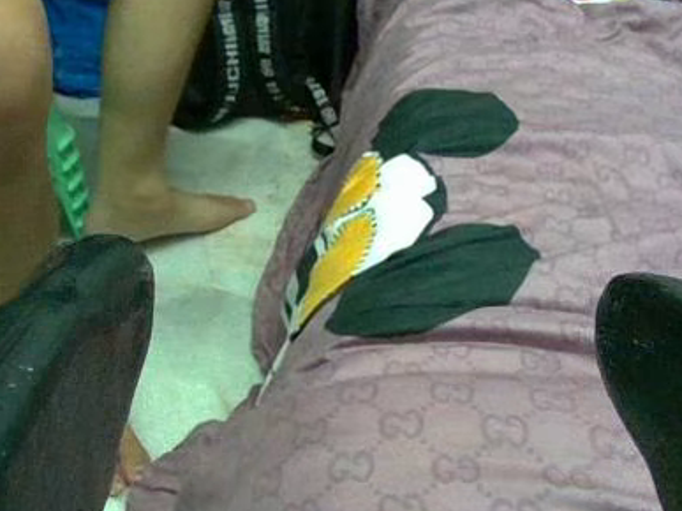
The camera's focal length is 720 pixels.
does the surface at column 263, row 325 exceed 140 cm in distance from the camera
Nope.
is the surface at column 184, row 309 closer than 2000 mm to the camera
Yep.
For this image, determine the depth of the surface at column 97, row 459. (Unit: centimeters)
8.5
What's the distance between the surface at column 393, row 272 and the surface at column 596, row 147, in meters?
0.169
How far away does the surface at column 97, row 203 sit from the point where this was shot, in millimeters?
903
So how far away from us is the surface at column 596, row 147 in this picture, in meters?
0.434
